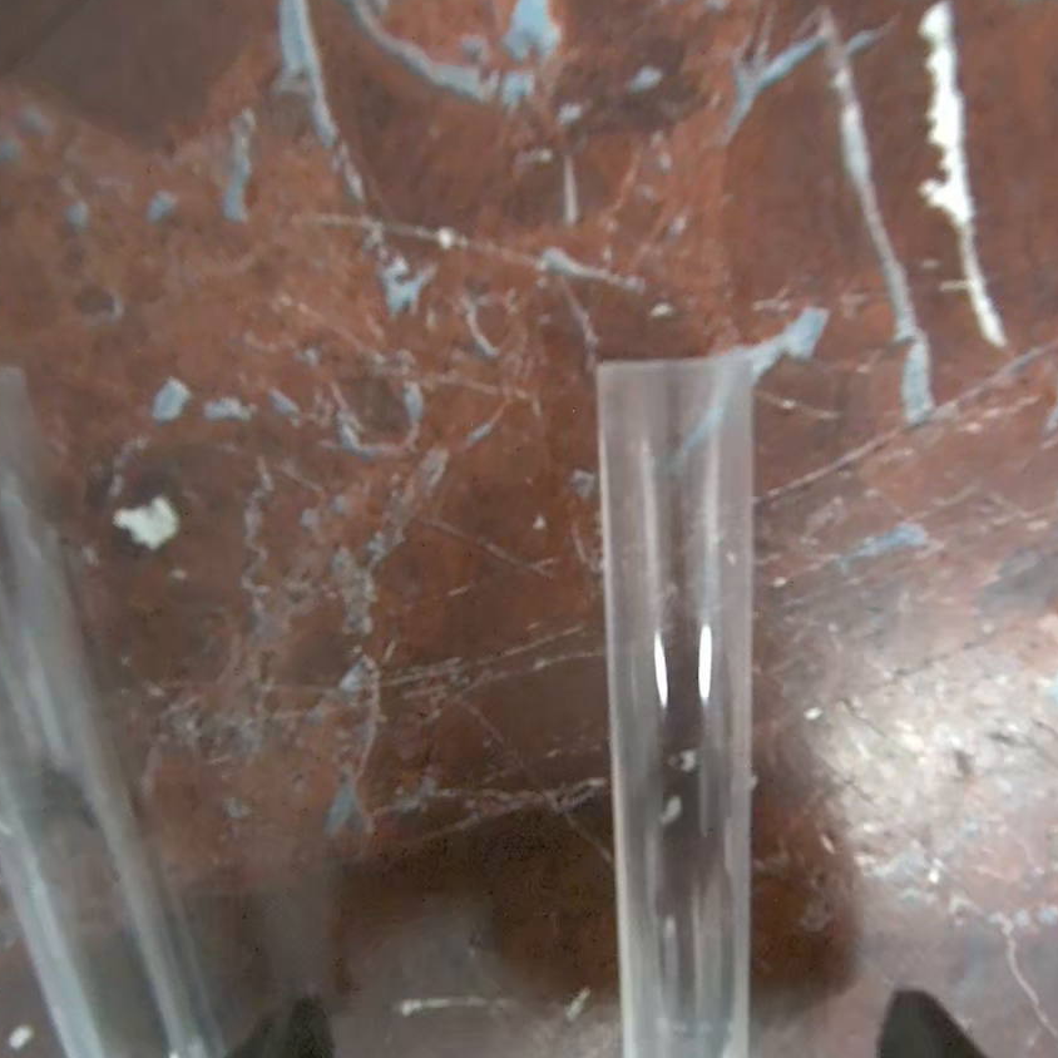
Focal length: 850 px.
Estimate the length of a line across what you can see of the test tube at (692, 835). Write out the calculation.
Actual span ≈ 1.6 cm
Edge pixels: (616, 837), (749, 835)
Apparent span = sqrt((749 - 616)^2 + (837 - 835)^2) = 133 px
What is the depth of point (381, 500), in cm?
9.2
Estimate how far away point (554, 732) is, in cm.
9.8
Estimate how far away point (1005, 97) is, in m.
0.085
